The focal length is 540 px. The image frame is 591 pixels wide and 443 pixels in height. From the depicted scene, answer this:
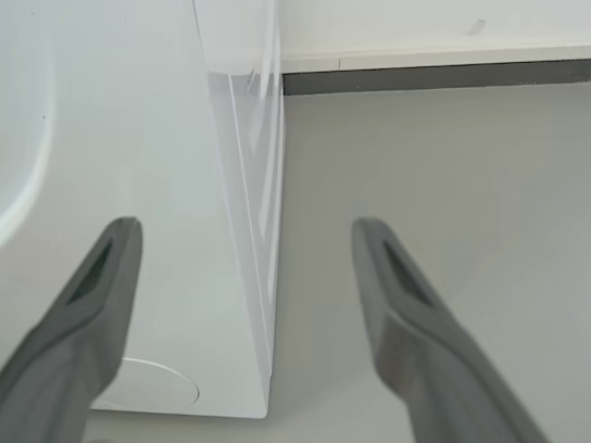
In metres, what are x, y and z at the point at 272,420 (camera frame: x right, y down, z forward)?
(-0.025, 0.199, 0.540)

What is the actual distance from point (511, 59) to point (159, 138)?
2.485 feet

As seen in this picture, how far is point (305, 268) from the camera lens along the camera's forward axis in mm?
674

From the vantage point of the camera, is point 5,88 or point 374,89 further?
point 374,89

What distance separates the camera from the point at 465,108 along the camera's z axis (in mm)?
885

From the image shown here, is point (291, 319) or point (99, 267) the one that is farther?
point (291, 319)

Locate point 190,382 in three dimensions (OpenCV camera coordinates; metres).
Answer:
(-0.092, 0.140, 0.461)

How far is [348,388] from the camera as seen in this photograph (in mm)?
562

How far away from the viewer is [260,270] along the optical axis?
0.439m

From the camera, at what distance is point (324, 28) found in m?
0.860

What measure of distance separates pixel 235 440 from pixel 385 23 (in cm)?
64.8

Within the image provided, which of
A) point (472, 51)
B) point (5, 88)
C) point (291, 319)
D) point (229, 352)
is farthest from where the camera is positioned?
point (472, 51)

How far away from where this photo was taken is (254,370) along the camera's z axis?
44.4 centimetres

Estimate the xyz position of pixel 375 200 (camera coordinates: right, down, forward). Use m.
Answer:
(0.107, -0.030, 0.750)

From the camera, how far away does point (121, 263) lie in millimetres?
93

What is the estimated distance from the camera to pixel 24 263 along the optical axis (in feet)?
1.124

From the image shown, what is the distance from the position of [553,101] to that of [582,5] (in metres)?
0.145

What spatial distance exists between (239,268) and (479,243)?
1.417 feet

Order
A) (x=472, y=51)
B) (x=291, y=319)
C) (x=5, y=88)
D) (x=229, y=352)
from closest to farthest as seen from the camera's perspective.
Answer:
(x=5, y=88) < (x=229, y=352) < (x=291, y=319) < (x=472, y=51)

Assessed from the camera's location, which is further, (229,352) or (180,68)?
(229,352)

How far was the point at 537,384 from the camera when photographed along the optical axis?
22.01 inches

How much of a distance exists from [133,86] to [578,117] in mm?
793

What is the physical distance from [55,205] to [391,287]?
10.21 inches
